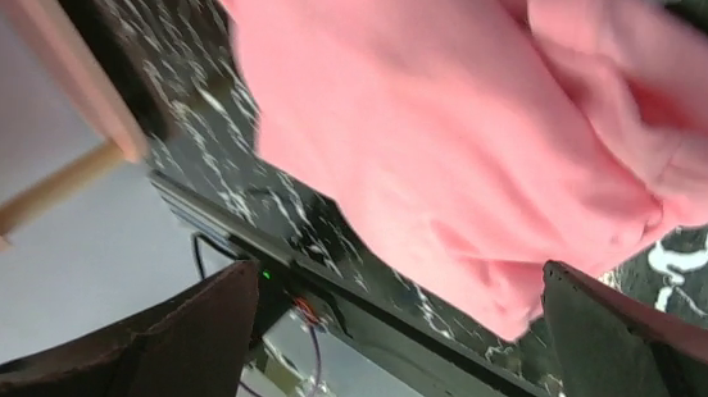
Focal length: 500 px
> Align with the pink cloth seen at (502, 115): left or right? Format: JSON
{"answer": "right"}
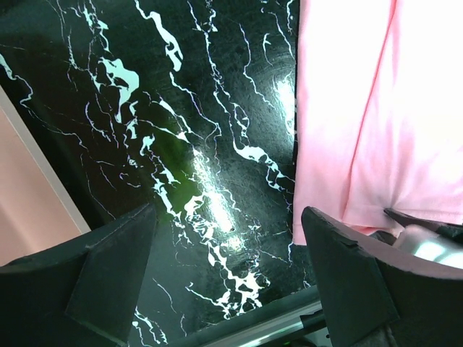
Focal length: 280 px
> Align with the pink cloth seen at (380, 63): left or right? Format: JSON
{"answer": "right"}
